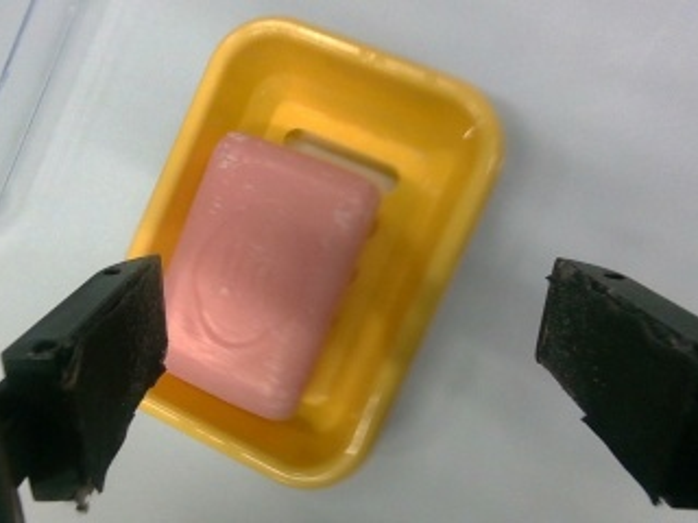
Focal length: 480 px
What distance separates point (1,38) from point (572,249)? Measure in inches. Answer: 9.4
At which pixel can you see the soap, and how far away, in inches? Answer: (269,288), 5.2 in
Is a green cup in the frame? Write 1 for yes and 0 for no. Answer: 0
